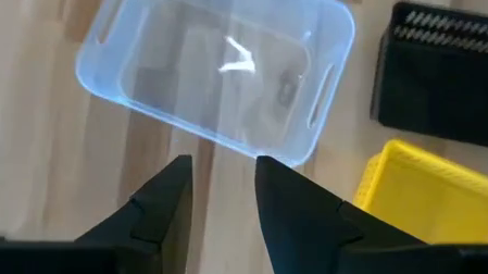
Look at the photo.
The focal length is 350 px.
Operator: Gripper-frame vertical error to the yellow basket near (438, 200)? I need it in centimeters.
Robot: down: 13.7 cm
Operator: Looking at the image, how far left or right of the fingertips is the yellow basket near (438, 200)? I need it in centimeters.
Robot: right: 21.8 cm
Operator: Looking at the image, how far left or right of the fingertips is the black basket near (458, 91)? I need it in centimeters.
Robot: right: 24.6 cm
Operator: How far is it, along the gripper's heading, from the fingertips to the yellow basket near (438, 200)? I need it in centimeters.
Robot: roughly 18.7 cm
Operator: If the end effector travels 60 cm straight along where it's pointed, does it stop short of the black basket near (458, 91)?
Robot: no
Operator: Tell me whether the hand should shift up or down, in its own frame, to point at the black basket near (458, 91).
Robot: down
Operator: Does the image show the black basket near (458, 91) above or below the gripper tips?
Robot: above
